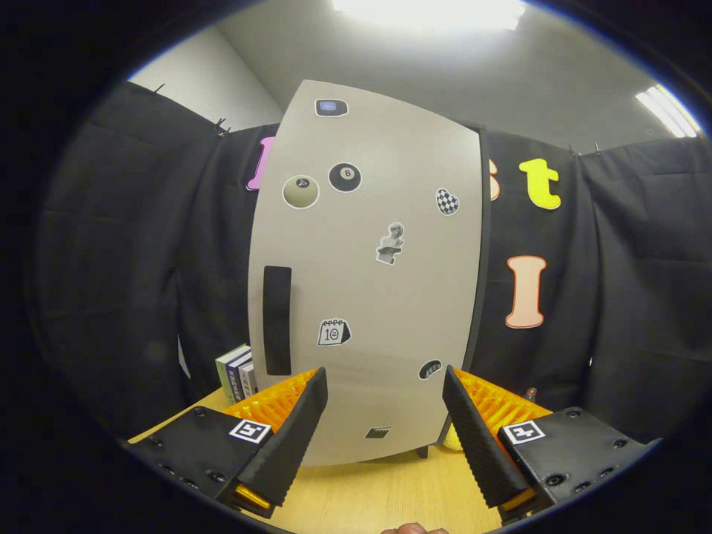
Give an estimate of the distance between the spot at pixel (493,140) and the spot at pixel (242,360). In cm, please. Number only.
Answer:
130.2
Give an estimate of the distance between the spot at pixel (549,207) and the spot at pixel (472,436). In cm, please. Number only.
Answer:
102.9
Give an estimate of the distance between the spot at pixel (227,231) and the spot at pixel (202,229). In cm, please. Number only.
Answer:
13.1
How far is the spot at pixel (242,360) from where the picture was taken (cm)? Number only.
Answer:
58.4
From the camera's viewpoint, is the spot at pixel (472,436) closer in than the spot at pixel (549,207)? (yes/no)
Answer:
Yes
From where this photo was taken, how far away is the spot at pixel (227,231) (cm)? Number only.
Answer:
82.6
